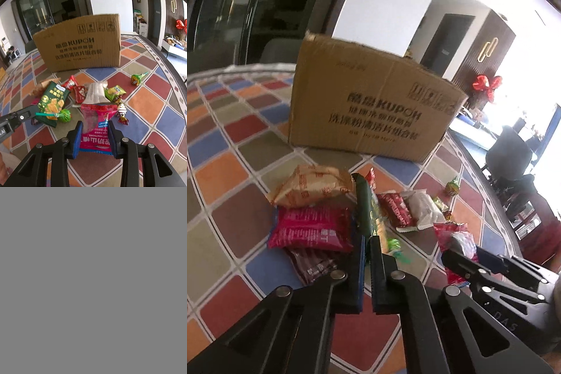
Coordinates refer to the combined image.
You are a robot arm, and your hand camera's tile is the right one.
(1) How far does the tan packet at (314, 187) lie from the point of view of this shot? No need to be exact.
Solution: 151 mm.
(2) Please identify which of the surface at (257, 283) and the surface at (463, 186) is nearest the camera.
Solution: The surface at (257, 283).
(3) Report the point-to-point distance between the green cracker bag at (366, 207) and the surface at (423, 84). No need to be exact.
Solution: 164 mm.
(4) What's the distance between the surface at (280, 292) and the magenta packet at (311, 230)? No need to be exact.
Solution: 83 mm.
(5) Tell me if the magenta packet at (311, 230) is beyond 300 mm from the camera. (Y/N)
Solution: N.
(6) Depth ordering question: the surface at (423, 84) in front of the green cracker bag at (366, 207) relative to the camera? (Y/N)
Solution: N.
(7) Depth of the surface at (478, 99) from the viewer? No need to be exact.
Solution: 2112 mm.
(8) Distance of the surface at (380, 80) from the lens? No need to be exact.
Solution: 176 mm.
